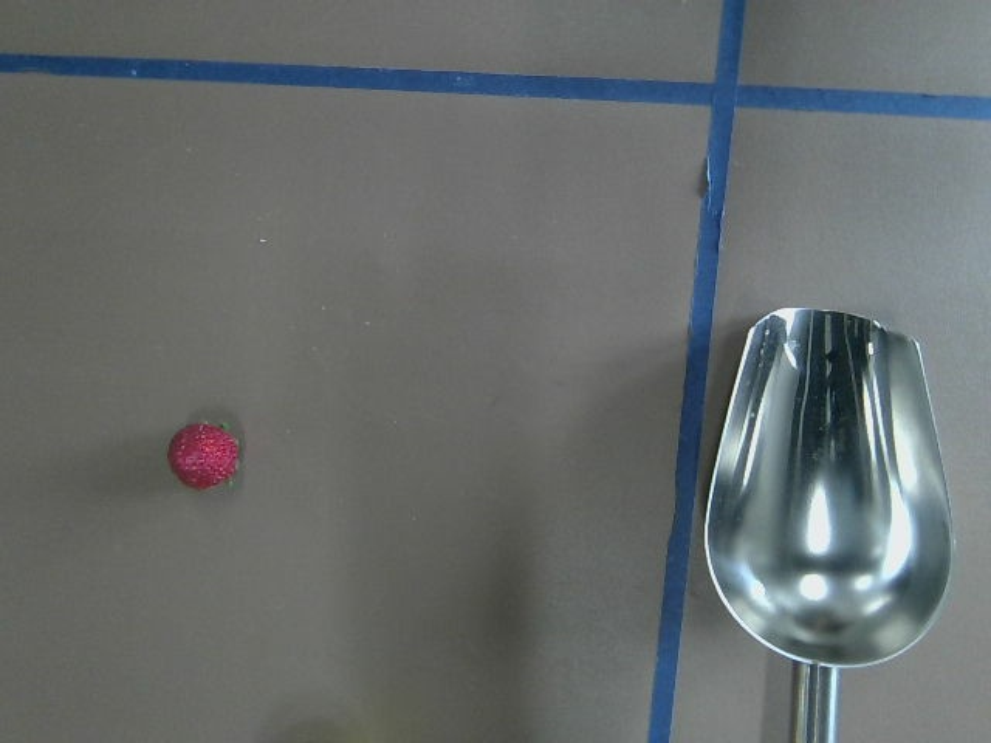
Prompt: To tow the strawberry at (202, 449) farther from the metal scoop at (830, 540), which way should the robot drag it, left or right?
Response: left

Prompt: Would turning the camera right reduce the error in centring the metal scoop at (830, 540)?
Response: yes

